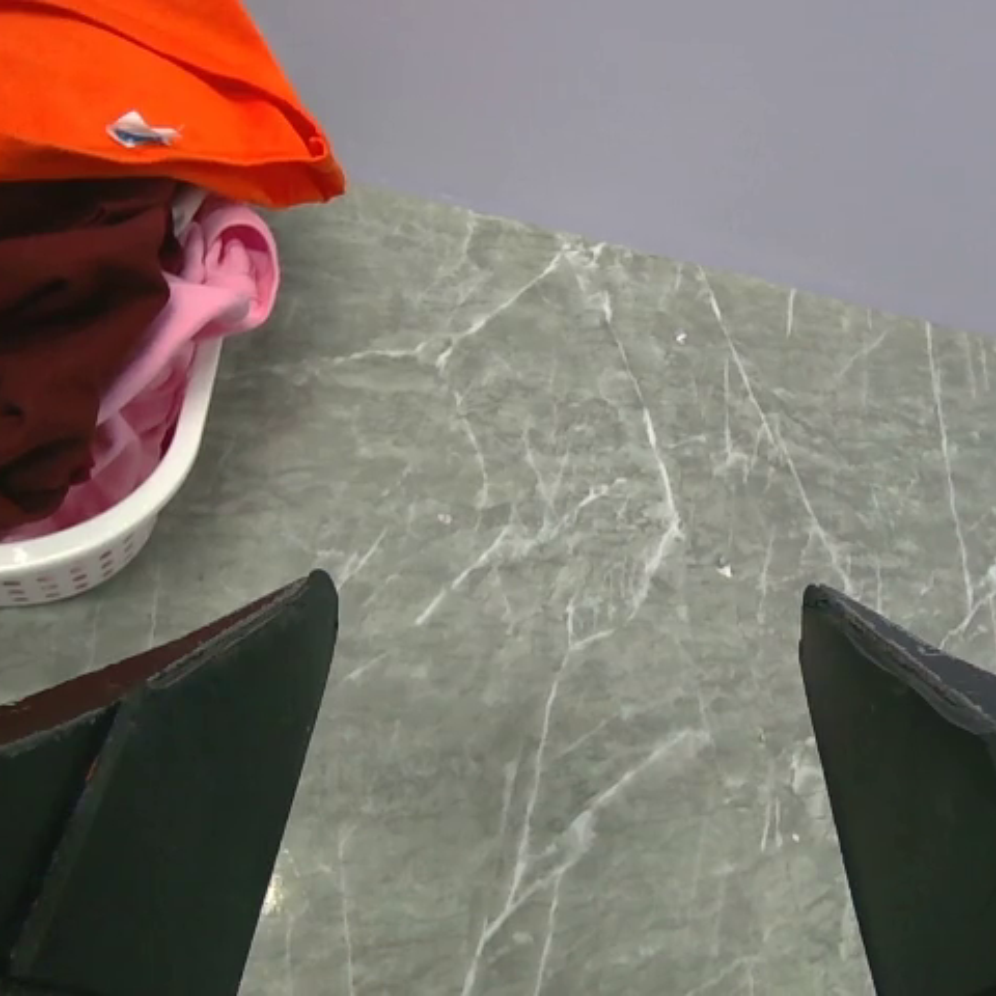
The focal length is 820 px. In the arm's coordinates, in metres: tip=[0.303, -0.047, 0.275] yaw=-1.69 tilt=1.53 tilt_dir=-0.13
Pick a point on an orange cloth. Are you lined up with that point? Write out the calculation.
Orange cloth: at (34, 73)
Spot straight below the gripper: (364, 883)
Gap right in the image ≈ -0.191 m
Gap up in the image ≈ 0.233 m
Image right, in the arm's axes = (cos(yaw), sin(yaw)) = (cos(-1.69), sin(-1.69)) = (-0.119, -0.993)
Image up, in the arm's axes = (-sin(yaw), cos(yaw)) = (0.993, -0.119)
Move = gap right × image right + gap up × image up = -0.191 × (-0.119, -0.993) + 0.233 × (0.993, -0.119) = (0.254, 0.162) m
Target = tip + move = (0.303, -0.047) + (0.254, 0.162) = (0.557, 0.115) m
Length of the move = √(0.254² + 0.162²) = 0.301 m
Lined up (within 0.02 m)? 0.301 ≥ 0.02, so no
